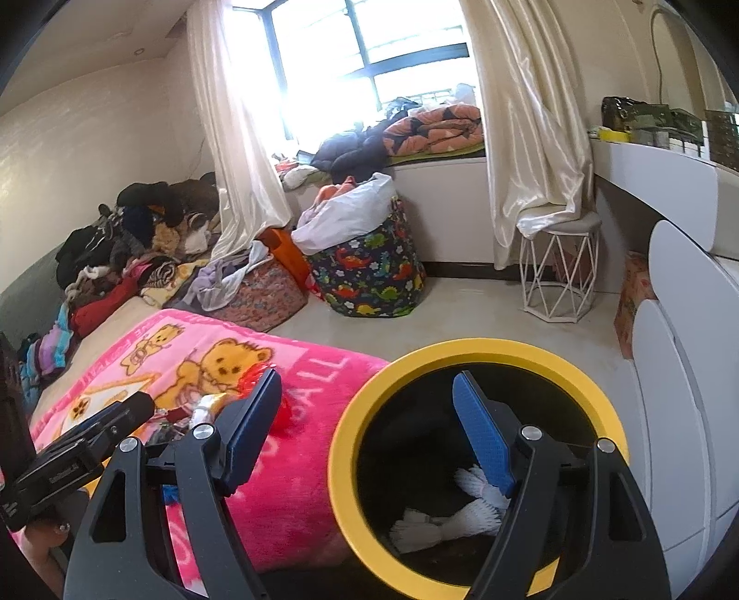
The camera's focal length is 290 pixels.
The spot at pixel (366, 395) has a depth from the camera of 257 mm.
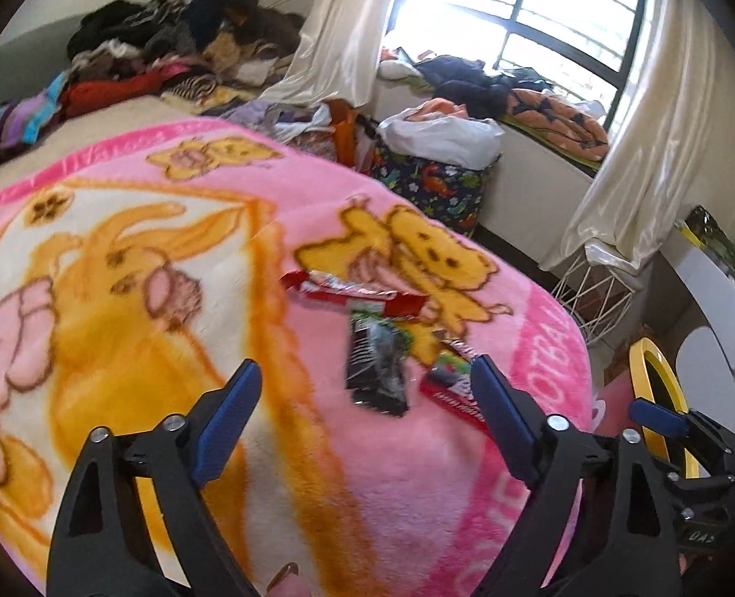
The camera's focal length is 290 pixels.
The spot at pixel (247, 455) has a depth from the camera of 120 mm.
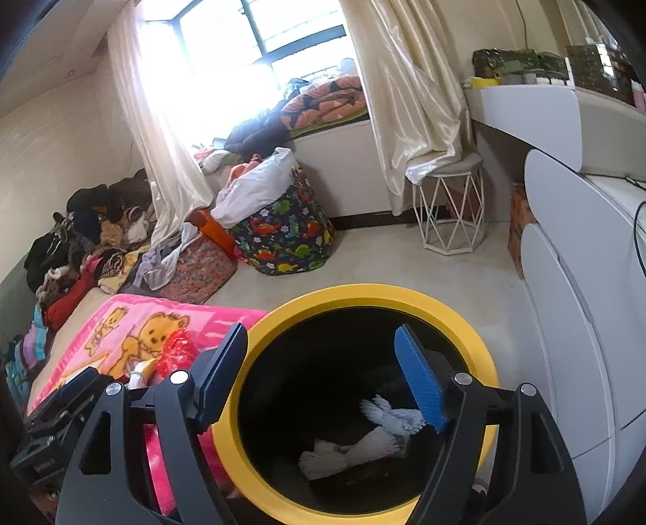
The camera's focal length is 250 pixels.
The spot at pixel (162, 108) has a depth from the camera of 1265 mm.
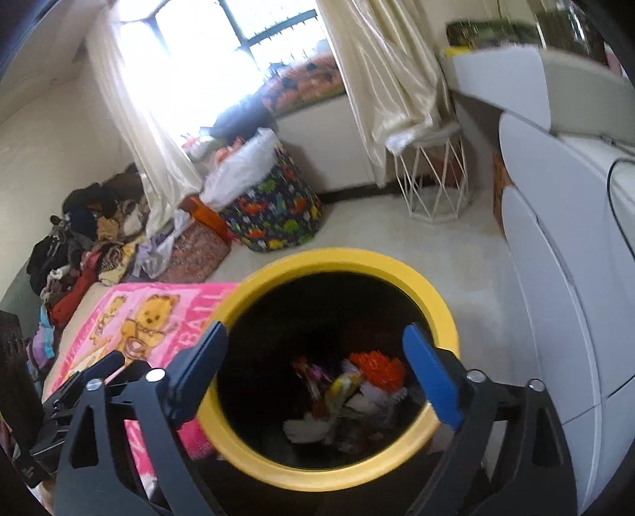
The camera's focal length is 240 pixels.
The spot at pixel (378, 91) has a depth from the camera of 921 mm.
